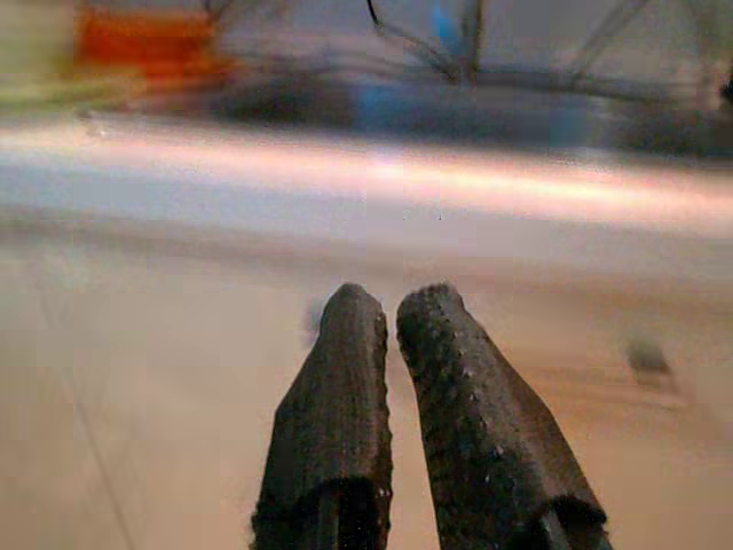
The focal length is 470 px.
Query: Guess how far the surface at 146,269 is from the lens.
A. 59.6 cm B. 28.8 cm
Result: B.
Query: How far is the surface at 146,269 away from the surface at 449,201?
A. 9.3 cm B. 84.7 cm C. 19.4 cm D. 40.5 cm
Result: C.
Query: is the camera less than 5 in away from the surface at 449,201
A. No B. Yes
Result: A.
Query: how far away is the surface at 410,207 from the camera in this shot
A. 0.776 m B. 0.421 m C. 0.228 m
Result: C.
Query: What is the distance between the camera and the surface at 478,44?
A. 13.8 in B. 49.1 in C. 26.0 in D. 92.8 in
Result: C.
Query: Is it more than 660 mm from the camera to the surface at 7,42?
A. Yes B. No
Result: B.
